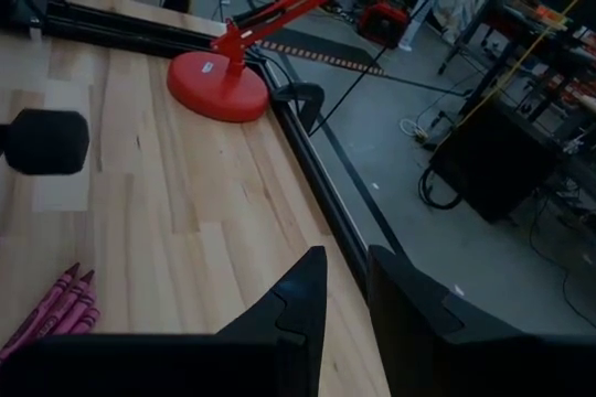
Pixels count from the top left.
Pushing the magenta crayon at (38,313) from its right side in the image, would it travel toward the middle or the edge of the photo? the edge
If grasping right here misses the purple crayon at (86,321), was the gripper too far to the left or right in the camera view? right
